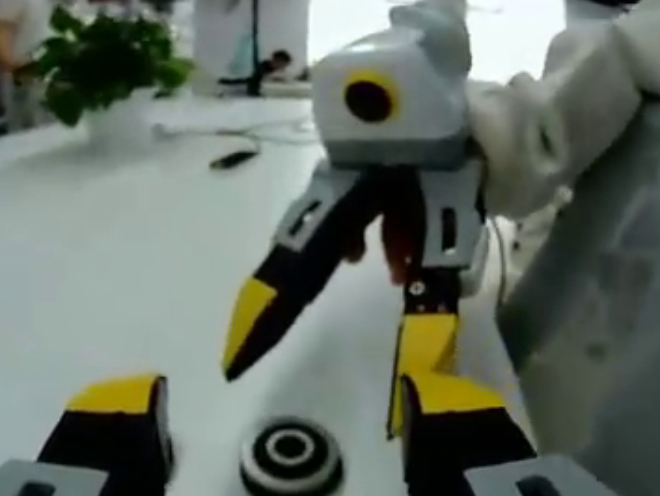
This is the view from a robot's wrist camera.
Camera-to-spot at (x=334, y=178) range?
213 mm
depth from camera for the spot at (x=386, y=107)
172 mm
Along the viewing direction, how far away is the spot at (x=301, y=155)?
709 mm
